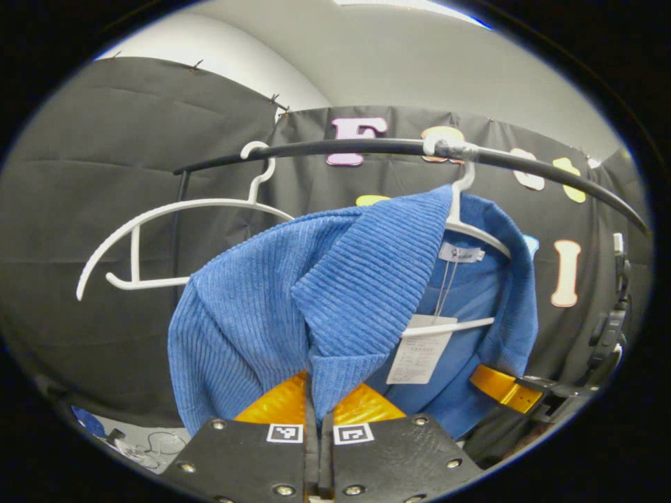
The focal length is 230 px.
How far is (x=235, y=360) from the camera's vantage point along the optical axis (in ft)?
0.411

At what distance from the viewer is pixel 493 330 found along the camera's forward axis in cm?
18.0

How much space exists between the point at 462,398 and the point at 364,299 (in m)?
0.231

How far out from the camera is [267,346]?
0.415 feet

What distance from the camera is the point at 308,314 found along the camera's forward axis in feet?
0.365

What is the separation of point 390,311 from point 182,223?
92.8cm

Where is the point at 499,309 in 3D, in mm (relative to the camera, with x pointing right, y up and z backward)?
(176, -69, -182)

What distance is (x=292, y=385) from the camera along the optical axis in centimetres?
9.9

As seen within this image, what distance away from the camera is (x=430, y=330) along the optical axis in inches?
7.04

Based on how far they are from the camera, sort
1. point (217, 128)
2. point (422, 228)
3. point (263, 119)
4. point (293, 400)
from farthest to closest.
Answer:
point (263, 119) > point (217, 128) > point (422, 228) > point (293, 400)

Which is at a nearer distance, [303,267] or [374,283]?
[374,283]

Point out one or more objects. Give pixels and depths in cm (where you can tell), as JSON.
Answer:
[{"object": "empty white hanger", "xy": [177, 231]}, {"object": "black rail", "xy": [359, 146], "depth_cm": 20.1}, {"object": "blue corduroy jacket", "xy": [261, 307], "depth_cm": 12.5}, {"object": "black cloth wall", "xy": [94, 168]}]

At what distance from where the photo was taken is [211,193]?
0.848m

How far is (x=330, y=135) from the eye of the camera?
3.250 ft

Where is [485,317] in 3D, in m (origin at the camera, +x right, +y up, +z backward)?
(0.166, -0.080, -0.194)

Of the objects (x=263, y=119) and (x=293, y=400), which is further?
(x=263, y=119)

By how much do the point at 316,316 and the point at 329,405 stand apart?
0.173 ft

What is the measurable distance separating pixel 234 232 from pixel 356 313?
3.254ft
